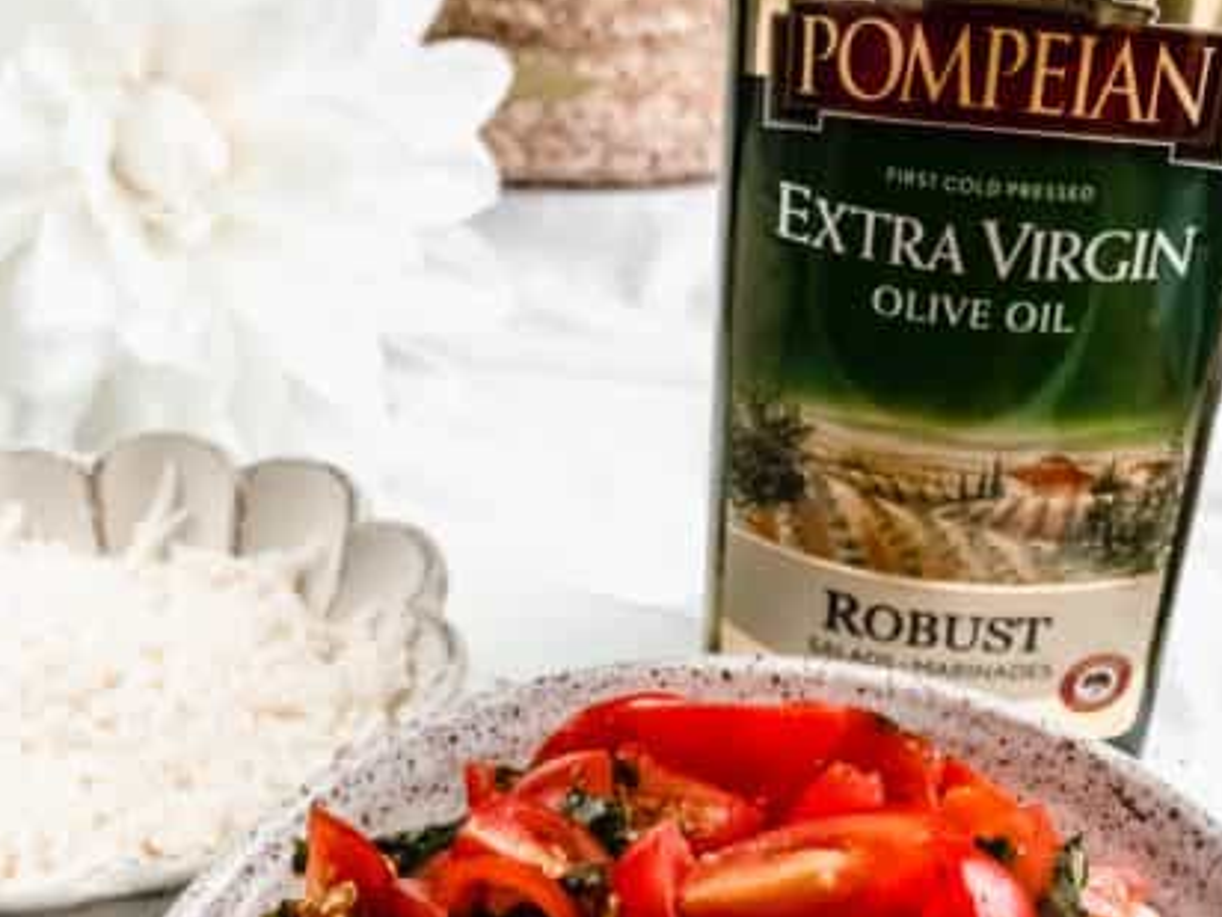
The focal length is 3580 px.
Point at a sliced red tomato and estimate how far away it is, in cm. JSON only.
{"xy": [713, 737], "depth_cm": 52.3}
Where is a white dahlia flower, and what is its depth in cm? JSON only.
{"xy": [126, 99], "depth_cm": 66.3}
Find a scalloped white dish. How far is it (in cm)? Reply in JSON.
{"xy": [87, 526], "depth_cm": 65.1}
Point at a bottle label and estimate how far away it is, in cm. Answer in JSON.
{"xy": [980, 295], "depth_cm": 57.7}
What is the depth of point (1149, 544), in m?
0.61
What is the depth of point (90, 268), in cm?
65.9
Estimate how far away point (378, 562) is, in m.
0.64
